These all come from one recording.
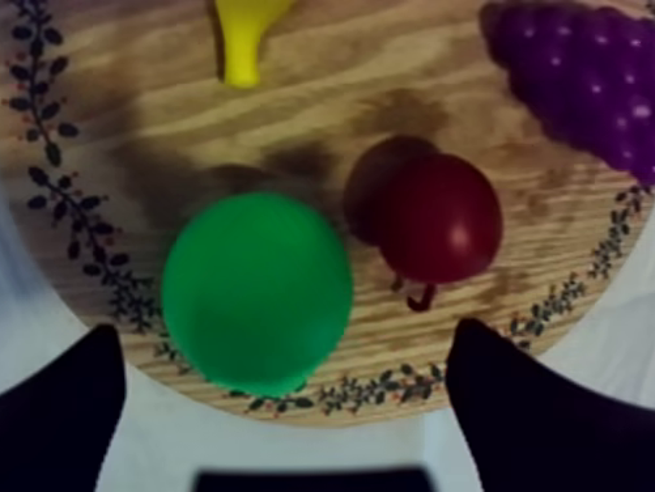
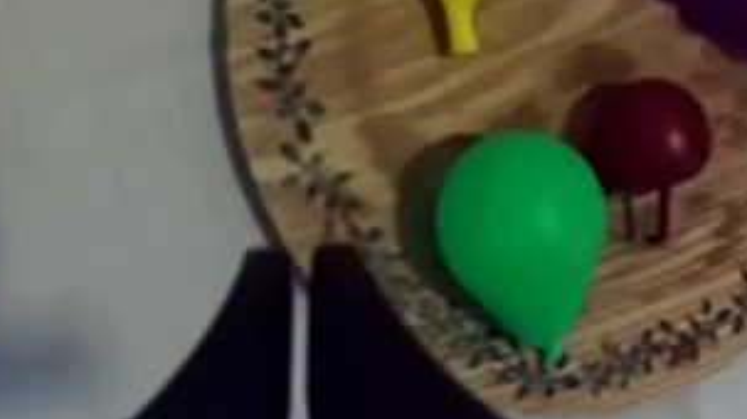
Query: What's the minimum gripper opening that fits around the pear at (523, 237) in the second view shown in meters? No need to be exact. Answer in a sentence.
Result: Measured across, the pear at (523, 237) in the second view shown comes to 0.07 metres.
